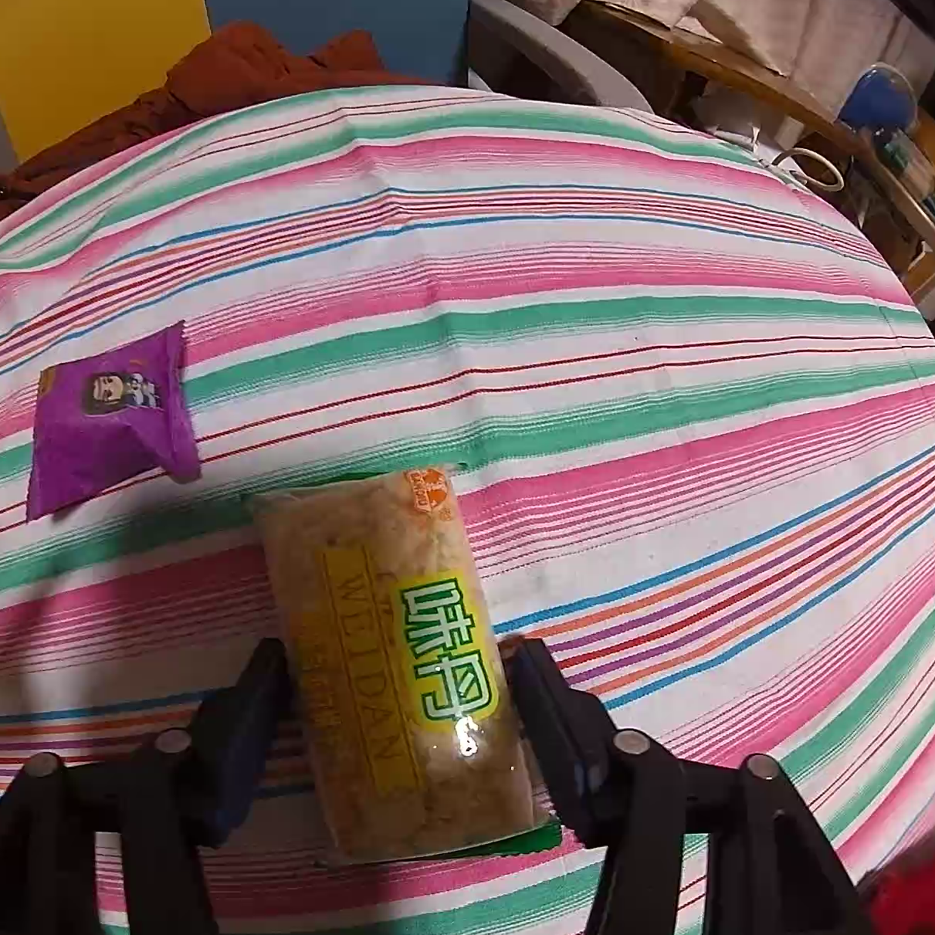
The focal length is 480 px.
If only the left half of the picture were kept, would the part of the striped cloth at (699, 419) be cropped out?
Yes
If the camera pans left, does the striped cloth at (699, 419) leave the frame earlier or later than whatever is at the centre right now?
Earlier
